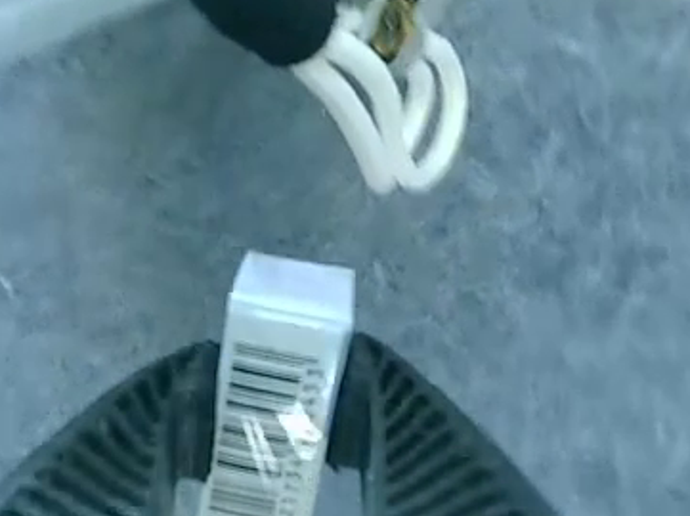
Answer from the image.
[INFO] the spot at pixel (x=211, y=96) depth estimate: 27 cm
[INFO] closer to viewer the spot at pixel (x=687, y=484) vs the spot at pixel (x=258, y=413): The spot at pixel (x=258, y=413)
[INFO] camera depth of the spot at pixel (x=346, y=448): 12 cm
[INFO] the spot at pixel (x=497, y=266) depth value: 24 cm
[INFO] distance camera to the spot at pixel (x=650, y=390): 23 cm
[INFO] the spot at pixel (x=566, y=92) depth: 24 cm
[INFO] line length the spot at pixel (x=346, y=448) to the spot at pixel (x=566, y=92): 15 cm
